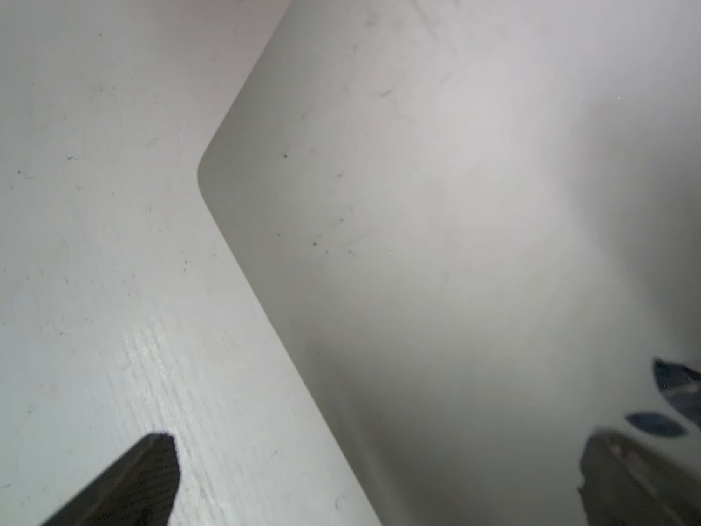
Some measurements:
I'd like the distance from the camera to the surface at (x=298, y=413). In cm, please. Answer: 17.5 cm
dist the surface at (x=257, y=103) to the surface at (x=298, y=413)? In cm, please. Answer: 11.0 cm
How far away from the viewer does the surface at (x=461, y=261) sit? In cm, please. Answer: 10.5 cm
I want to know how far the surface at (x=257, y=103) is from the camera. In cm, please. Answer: 14.1 cm
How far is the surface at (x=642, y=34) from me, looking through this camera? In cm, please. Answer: 7.3 cm
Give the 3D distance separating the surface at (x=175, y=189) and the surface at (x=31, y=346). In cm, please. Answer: 8.7 cm
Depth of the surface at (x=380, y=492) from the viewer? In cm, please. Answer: 13.4 cm
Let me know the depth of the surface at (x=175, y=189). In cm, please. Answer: 20.3 cm
